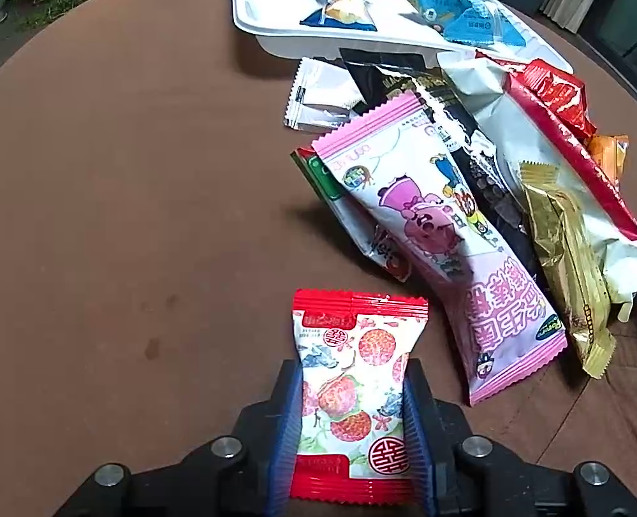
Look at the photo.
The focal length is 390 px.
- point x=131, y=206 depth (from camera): 18.7cm
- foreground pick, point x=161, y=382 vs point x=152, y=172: point x=161, y=382
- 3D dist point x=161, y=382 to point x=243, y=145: 13.4cm
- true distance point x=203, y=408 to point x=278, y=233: 8.6cm
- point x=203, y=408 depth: 13.9cm
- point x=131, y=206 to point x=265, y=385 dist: 11.4cm
